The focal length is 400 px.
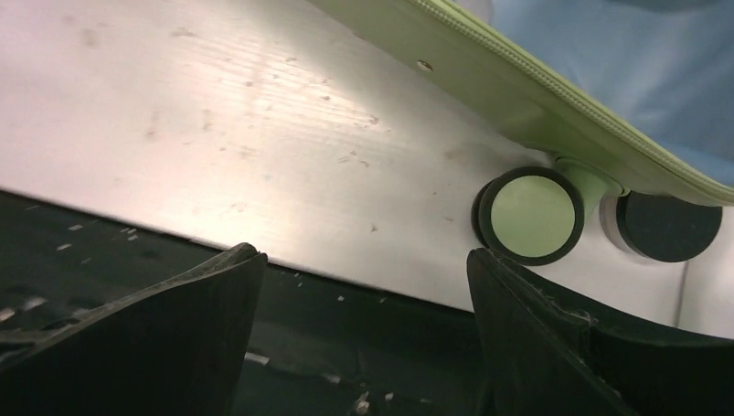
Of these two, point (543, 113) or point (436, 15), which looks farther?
point (543, 113)

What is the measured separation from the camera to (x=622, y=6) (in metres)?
0.24

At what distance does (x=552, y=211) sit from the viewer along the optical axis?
221 mm

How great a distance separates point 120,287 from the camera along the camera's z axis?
260mm

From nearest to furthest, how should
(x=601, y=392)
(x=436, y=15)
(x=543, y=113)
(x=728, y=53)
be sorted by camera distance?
(x=601, y=392) → (x=436, y=15) → (x=543, y=113) → (x=728, y=53)

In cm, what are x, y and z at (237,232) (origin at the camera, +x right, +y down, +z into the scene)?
(-8.5, 1.6, 26.1)

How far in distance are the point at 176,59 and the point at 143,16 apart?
0.03m

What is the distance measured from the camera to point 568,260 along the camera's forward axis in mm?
265

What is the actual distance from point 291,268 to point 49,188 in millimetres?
166

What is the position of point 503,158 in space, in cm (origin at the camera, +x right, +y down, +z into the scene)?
(8.9, -3.2, 25.9)

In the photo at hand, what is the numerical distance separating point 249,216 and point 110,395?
20.1 cm

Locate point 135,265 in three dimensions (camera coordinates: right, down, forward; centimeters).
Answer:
(-15.1, 3.8, 25.9)

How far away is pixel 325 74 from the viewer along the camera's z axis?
0.26 m

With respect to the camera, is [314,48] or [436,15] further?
[314,48]

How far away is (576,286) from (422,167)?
13.2 cm

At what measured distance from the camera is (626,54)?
0.25m

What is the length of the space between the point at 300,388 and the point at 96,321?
0.22 metres

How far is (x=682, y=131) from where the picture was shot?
0.23 meters

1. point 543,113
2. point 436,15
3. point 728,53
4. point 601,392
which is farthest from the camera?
point 728,53

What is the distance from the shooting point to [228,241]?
26.1cm

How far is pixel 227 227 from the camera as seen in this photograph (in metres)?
0.26

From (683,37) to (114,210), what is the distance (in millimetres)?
381
